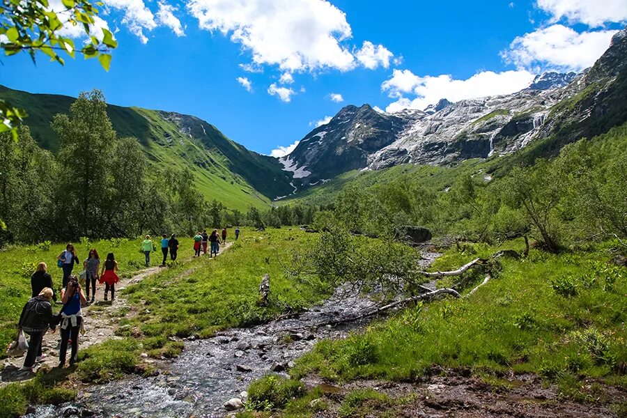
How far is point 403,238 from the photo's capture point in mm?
27312

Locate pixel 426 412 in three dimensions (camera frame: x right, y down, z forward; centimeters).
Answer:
(317, 574, 962)

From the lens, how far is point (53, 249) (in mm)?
31703

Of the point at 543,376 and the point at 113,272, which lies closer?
the point at 543,376

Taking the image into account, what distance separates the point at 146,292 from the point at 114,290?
2023mm

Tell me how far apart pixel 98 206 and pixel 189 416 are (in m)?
48.7

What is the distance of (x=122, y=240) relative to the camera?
40688 mm

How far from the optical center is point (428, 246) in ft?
199

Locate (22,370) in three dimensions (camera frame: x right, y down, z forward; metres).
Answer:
(-10.22, 5.69, 11.99)

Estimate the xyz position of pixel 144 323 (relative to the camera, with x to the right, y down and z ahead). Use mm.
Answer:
(-9323, 6324, 18828)

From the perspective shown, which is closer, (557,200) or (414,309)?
(414,309)

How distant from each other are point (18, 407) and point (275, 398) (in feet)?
24.8

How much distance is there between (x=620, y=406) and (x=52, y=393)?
1657 cm

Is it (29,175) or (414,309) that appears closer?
(414,309)

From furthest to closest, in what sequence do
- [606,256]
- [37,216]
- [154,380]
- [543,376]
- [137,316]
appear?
[37,216] → [606,256] → [137,316] → [154,380] → [543,376]

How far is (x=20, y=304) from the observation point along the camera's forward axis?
56.9 ft

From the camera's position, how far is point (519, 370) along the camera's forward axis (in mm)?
11609

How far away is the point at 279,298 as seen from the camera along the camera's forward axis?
79.6 ft

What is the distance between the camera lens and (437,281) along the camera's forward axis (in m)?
28.6

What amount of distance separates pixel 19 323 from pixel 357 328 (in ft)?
50.0

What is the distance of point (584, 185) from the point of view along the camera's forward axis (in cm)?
2848

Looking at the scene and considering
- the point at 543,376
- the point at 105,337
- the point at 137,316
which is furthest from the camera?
the point at 137,316

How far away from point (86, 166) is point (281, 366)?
154 feet
